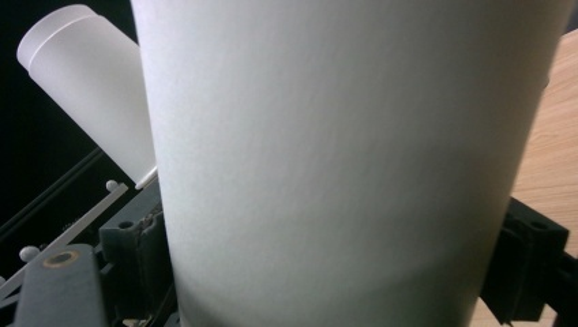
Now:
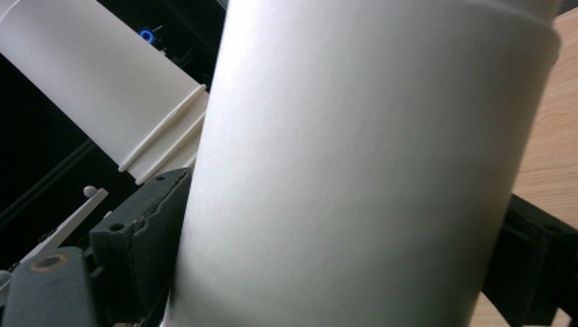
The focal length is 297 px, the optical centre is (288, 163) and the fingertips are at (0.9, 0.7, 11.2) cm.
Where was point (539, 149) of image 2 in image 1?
[533, 168]
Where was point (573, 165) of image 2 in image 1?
[565, 185]
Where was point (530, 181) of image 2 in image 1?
[525, 200]
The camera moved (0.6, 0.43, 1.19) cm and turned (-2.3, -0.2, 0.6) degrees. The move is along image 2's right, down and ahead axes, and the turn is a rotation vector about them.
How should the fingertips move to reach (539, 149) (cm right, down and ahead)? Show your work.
Same point in image 1: (533, 168)
Lens distortion: small
Without the rotation = (533, 168) rotated by (2.3, 0.2, -0.6) degrees = (535, 153)
Disparity in x = 535 - 539 = -4 px, too small to triangulate
Depth by eye: about 25.5 cm
Right of the camera: about 21.8 cm
Down from the camera: about -1.2 cm
From the fingertips = (right, down, depth) - fingertips = (21.8, -1.2, 25.5) - (0.9, 0.7, 11.2) = (20.9, -1.9, 14.3) cm
Between the fingers? no
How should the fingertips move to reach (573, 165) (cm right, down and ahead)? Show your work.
Same point in image 1: (565, 185)
Lens distortion: small
Without the rotation = (565, 185) rotated by (2.3, 0.2, -0.6) degrees = (567, 170)
Disparity in x = 567 - 573 = -6 px, too small to triangulate
Depth by eye: about 22.5 cm
Right of the camera: about 21.8 cm
Down from the camera: about 0.2 cm
From the fingertips = (right, down, depth) - fingertips = (21.8, 0.2, 22.5) - (0.9, 0.7, 11.2) = (20.9, -0.5, 11.3) cm
Between the fingers? no
